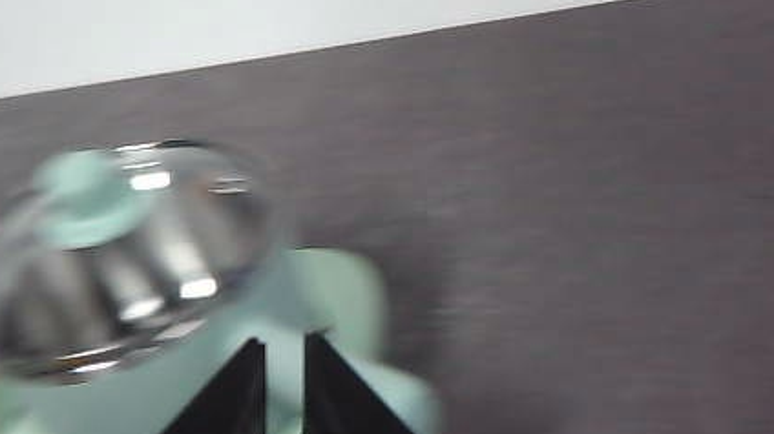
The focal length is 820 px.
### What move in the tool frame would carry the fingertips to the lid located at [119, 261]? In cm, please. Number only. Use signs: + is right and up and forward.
[-7.5, -10.5, 23.2]

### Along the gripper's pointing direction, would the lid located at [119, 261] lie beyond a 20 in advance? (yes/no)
No.

